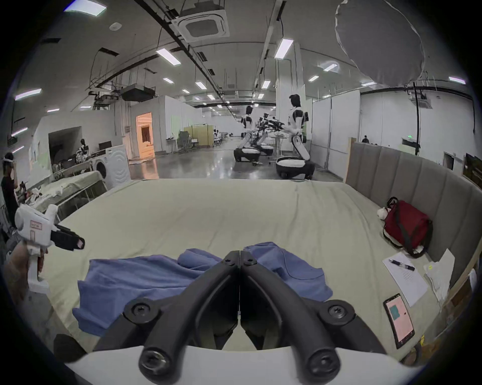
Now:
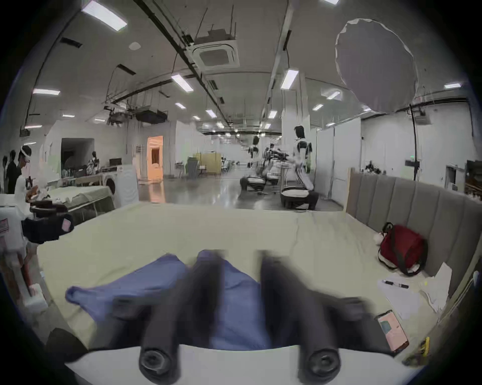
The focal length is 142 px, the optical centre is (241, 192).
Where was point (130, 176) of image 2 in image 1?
[120, 157]
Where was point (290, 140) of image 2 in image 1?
[285, 110]
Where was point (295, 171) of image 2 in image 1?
[291, 141]
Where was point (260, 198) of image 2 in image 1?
[255, 168]
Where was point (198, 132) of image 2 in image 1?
[188, 105]
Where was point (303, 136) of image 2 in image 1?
[298, 105]
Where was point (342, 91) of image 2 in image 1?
[339, 64]
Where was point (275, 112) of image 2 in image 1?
[268, 82]
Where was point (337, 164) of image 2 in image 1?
[333, 136]
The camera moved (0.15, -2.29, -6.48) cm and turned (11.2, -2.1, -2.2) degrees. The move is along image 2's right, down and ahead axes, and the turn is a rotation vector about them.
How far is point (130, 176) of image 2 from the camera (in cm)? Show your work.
Same point in image 1: (120, 157)
Lens distortion: too large to triangulate
Estimated depth ≈ 230.4 cm
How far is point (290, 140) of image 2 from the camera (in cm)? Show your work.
Same point in image 1: (285, 110)
Lens distortion: too large to triangulate
Estimated depth ≈ 548.0 cm
